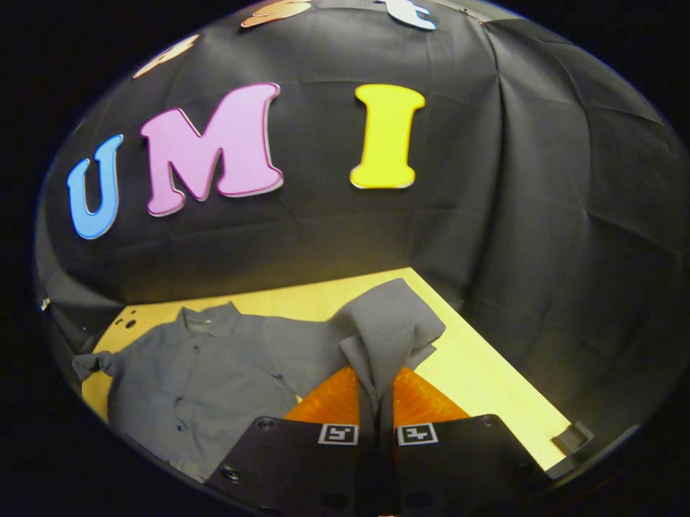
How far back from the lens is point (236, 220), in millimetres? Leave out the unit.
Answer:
505
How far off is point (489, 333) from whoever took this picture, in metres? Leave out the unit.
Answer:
0.600
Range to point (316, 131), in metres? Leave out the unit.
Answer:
0.439
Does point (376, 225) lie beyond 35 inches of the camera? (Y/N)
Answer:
N
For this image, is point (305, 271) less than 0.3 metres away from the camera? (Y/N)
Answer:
N
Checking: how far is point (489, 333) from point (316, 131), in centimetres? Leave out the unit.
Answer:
81.4
